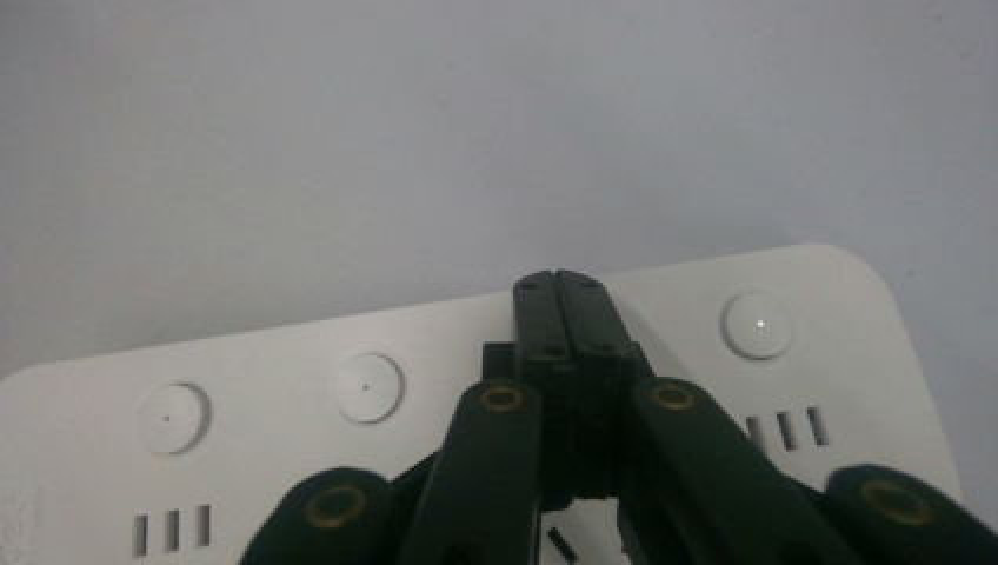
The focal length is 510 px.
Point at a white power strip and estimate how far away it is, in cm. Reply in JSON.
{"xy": [161, 441], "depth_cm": 10.6}
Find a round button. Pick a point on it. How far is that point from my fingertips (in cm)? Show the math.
Where the fingertips would meet: at (538, 312), depth ≈ 11.2 cm
Round button: at (756, 323), depth ≈ 10.9 cm
Forward = object depth - fingertip depth = 10.9 - 11.2 = -0.3 cm
Right of the fingertips ≈ 4.6 cm
Down from the fingertips ≈ 0.2 cm
Total distance = √(forward² + right² + down²) = √((-0.3)² + 4.6² + 0.2²) = 4.6 cm
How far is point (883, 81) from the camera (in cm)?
16.1
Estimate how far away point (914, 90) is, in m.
0.159
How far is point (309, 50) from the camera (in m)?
0.169
